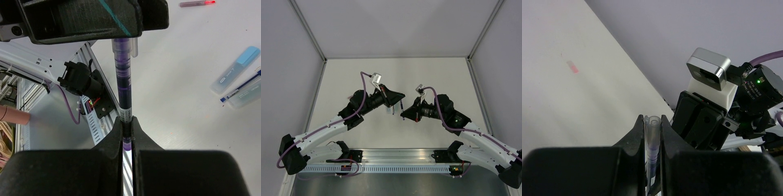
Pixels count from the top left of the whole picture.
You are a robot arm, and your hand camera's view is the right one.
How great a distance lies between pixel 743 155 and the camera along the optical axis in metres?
0.03

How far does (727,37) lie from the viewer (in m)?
0.60

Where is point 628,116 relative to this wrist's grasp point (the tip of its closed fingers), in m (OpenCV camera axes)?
(-0.089, 0.042, 0.395)

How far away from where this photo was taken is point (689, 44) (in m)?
0.67

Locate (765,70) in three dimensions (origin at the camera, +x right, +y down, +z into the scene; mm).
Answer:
(148, -37, 211)

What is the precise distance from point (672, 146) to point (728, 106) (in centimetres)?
13.2

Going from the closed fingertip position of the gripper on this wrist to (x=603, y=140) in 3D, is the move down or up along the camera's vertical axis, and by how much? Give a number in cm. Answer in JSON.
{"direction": "down", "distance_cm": 9.6}

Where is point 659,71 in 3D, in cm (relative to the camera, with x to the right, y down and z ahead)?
(2.1, -13.1, 76.7)

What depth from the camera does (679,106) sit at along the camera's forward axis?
20.1 centimetres

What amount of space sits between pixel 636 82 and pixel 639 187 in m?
0.60

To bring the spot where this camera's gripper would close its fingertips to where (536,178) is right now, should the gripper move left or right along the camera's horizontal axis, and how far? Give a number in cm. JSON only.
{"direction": "left", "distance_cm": 2.2}

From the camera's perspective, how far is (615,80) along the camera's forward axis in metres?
0.58

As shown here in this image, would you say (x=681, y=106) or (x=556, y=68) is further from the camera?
(x=556, y=68)

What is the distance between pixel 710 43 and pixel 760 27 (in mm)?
168

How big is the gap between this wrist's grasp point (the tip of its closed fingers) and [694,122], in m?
0.06

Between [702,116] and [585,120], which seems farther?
[585,120]

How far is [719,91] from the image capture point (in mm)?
185

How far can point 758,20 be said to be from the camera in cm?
54.4

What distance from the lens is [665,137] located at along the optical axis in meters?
0.09

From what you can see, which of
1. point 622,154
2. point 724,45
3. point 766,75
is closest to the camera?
point 622,154

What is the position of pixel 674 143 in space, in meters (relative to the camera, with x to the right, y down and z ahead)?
(0.010, 0.024, 0.084)

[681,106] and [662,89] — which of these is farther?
[662,89]

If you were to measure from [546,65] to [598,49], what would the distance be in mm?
213

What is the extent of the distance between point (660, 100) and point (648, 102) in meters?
0.08

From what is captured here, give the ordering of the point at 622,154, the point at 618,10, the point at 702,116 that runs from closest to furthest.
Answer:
the point at 622,154
the point at 702,116
the point at 618,10

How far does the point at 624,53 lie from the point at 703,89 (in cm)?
57.3

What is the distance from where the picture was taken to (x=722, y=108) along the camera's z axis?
0.615ft
